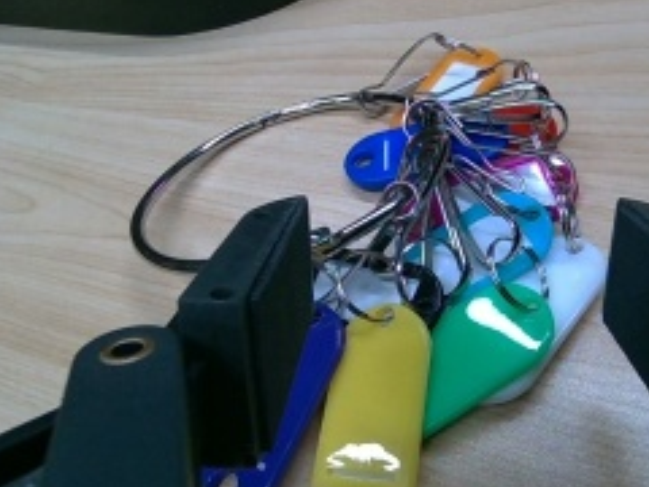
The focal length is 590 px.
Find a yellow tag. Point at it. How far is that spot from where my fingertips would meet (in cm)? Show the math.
Where the fingertips would meet: pixel (459, 255), depth: about 11.2 cm
Yellow tag: pixel (363, 482), depth: about 10.9 cm
Ahead = object depth - fingertip depth = 10.9 - 11.2 = -0.3 cm
Right of the fingertips: about -1.8 cm
Down from the fingertips: about 4.2 cm
Distance = sqrt(ahead^2 + right^2 + down^2) = sqrt((-0.3)^2 + (-1.8)^2 + 4.2^2) = 4.6 cm
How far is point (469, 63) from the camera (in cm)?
18.9
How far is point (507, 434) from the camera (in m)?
0.119
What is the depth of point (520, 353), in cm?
11.8
